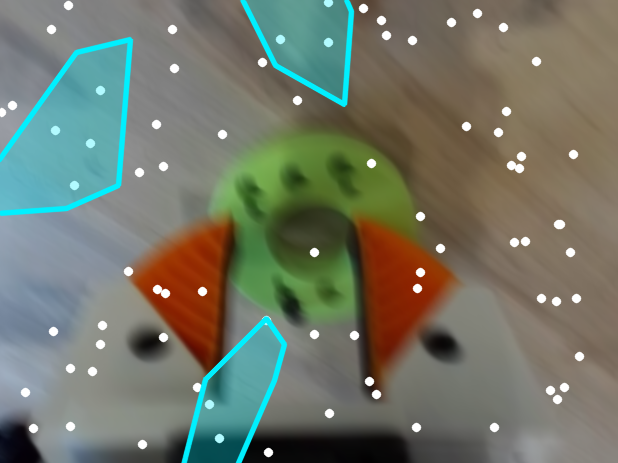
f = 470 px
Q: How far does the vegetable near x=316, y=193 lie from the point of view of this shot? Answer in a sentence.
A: In this image, the depth of the vegetable near x=316, y=193 is roughly 0.204 meters.
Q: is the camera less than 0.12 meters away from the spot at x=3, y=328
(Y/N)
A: N
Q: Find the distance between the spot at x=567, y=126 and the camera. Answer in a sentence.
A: Relative to the camera, the spot at x=567, y=126 sits at a depth of 0.191 meters.
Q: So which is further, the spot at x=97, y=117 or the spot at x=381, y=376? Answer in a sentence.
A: Of the spot at x=97, y=117 and the spot at x=381, y=376, the one sitting further away is the spot at x=97, y=117.
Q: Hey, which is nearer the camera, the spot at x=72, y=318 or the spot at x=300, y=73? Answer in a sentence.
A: Comparing how far the spot at x=72, y=318 and the spot at x=300, y=73 are from the camera, the nearer is the spot at x=300, y=73.
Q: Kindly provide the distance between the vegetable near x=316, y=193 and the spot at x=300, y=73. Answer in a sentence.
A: The distance of the vegetable near x=316, y=193 from the spot at x=300, y=73 is about 0.050 meters.
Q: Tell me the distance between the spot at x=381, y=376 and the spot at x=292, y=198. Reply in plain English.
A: Straight-line distance, the spot at x=381, y=376 to the spot at x=292, y=198: 0.105 meters.
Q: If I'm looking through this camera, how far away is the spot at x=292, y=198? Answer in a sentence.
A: The distance between the lens and the spot at x=292, y=198 is 0.204 meters.
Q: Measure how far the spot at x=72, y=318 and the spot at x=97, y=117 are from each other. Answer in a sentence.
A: From the spot at x=72, y=318 to the spot at x=97, y=117 it is 0.118 meters.
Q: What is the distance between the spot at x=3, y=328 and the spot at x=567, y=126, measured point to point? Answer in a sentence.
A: The Euclidean distance from the spot at x=3, y=328 to the spot at x=567, y=126 measures 0.297 meters.
